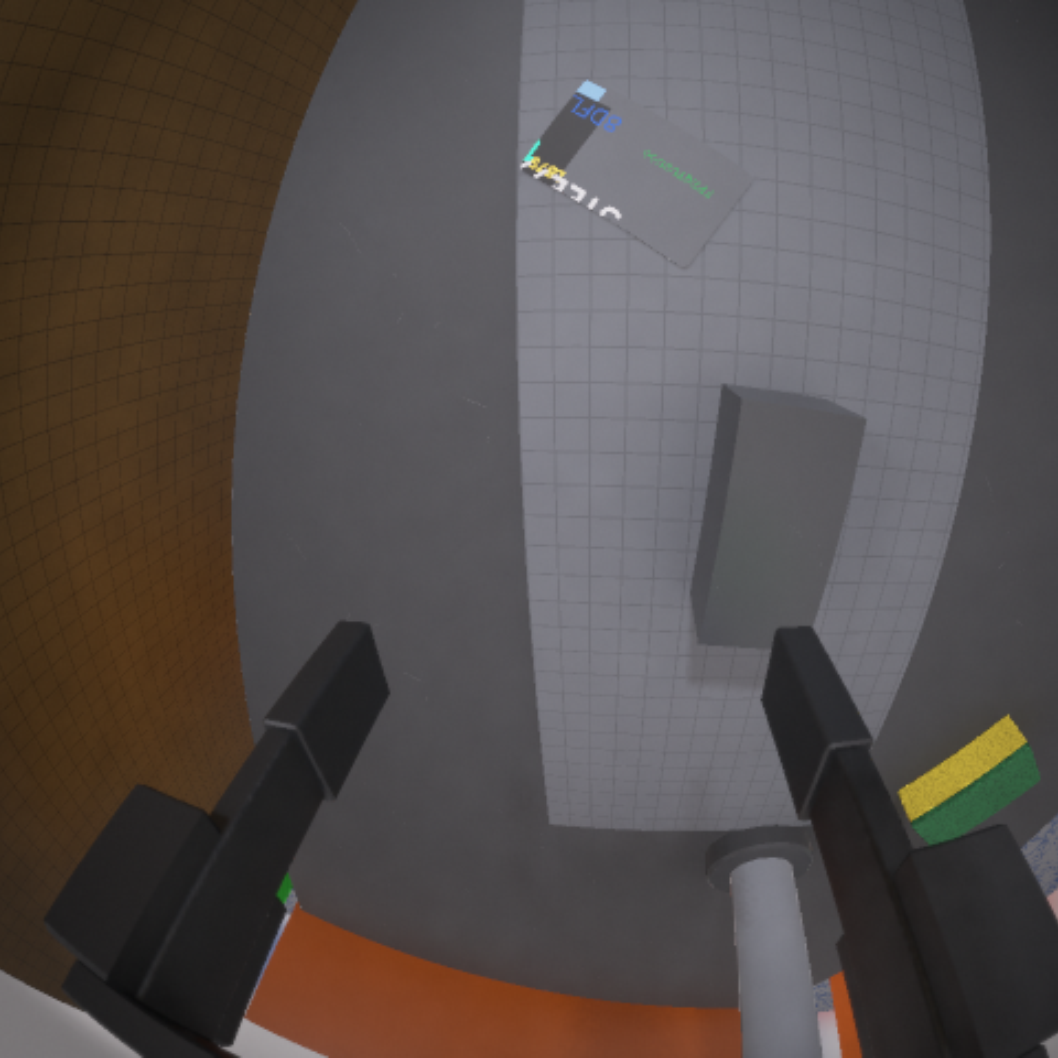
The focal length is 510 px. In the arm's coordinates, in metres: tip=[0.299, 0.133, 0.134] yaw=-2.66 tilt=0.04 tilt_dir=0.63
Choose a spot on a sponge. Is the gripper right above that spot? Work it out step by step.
Sponge: pixel (970, 783)
Going straight down, the gripper lands at: (607, 469)
Offset right in the image ≈ 0.266 m
Offset up in the image ≈ -0.215 m
Image right, in the arm's axes = (cos(yaw), sin(yaw)) = (cos(-2.66), sin(-2.66)) = (-0.886, -0.463)
Image up, in the arm's axes = (-sin(yaw), cos(yaw)) = (0.463, -0.886)
Move = offset right × image right + offset up × image up = 0.266 × (-0.886, -0.463) + (-0.215) × (0.463, -0.886) = (-0.335, 0.067) m
New position = tip + move = (0.299, 0.133) + (-0.335, 0.067) = (-0.036, 0.200) m
Length of the move = √((-0.335)² + 0.067²) = 0.342 m
Lined up (within 0.02 m)? 0.342 ≥ 0.02, so no
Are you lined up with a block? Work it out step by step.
Block: pixel (772, 514)
Going straight down, the gripper lands at: (607, 469)
Offset right in the image ≈ 0.066 m
Offset up in the image ≈ -0.003 m
Image right, in the arm's axes = (cos(yaw), sin(yaw)) = (cos(-2.66), sin(-2.66)) = (-0.886, -0.463)
Image up, in the arm's axes = (-sin(yaw), cos(yaw)) = (0.463, -0.886)
Move = offset right × image right + offset up × image up = 0.066 × (-0.886, -0.463) + (-0.003) × (0.463, -0.886) = (-0.060, -0.028) m
New position = tip + move = (0.299, 0.133) + (-0.060, -0.028) = (0.239, 0.105) m
Length of the move = √((-0.060)² + (-0.028)²) = 0.066 m
Lined up (within 0.02 m)? 0.066 ≥ 0.02, so no
